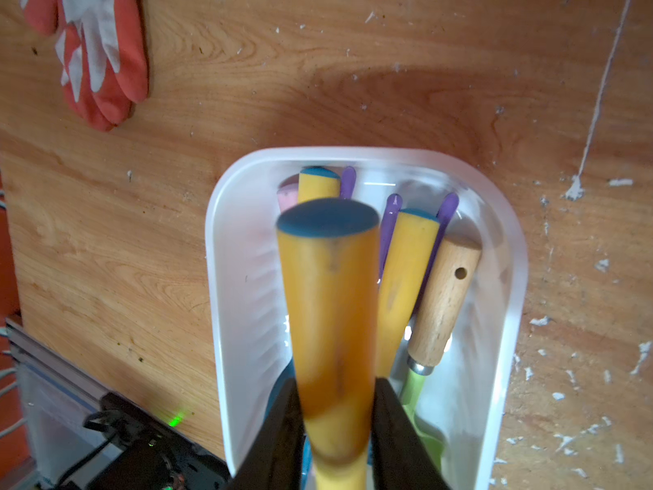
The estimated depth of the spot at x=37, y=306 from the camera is 39.7 cm.
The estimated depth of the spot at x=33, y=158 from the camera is 32.5 cm.
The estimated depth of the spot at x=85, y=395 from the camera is 40.0 cm.
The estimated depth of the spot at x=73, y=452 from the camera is 46.4 cm.
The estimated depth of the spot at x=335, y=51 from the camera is 17.7 cm.
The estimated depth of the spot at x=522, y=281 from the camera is 11.0 cm.
